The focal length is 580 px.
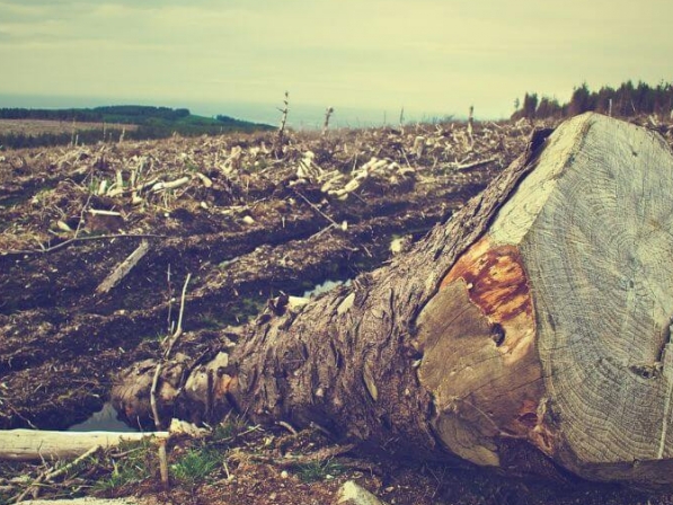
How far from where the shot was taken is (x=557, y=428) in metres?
3.00

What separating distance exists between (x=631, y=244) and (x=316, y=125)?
15.1 ft

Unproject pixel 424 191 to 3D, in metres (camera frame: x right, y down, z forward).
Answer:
(0.87, -0.61, 5.87)

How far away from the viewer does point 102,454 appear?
381 cm

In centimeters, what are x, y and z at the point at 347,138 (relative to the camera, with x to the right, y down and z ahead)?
(14, -151, 767)

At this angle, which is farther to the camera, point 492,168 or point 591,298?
point 492,168

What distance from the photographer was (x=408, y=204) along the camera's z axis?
19.1ft

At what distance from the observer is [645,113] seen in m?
5.58

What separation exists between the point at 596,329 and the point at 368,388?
1.40 metres

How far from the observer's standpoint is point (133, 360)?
14.9 ft

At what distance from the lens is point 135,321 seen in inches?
187

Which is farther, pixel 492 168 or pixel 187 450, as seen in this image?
pixel 492 168

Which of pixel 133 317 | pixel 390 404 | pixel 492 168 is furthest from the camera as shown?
pixel 492 168

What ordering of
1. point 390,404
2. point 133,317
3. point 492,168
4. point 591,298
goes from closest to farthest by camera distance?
point 591,298 → point 390,404 → point 133,317 → point 492,168

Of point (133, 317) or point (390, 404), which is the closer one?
point (390, 404)

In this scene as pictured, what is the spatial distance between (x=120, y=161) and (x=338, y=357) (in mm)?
4161

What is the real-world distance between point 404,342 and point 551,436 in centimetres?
93

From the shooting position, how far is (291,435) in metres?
4.03

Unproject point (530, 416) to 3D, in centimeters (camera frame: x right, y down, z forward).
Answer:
(100, 84, 310)

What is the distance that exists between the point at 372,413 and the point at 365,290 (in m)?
0.81

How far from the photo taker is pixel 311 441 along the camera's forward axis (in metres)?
4.03

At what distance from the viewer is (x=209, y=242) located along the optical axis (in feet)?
17.8

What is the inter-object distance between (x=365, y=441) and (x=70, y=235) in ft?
10.4
